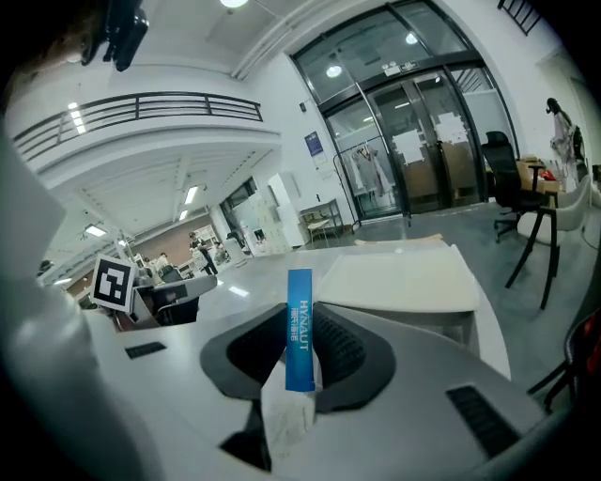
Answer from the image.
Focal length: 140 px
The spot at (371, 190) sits 97.0 inches from the camera.
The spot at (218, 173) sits 131.6 inches from the camera.
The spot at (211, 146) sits 69.4 inches from the camera.
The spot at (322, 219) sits 111.1 inches from the camera.
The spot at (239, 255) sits 32.2 inches from the camera.
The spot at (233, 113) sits 83.7 inches from the camera.
